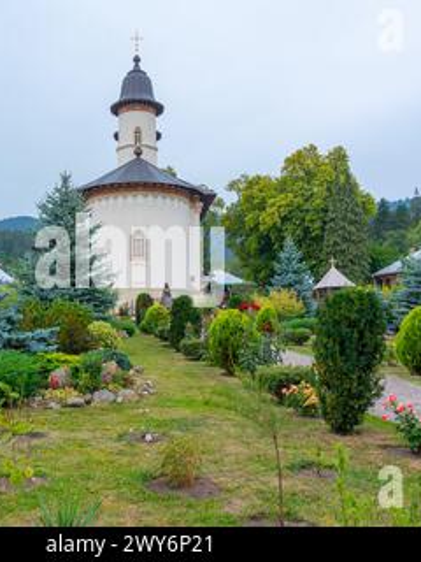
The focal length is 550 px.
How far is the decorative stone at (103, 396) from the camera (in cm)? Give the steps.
Opposite edges: (92, 396), (116, 396)
Actual span ≈ 38.4 cm
Span in pixels = 116 - 92 = 24 px
Depth = focal length · actual span / span in pixels = 550 · 38.4 / 24 = 880.0 cm
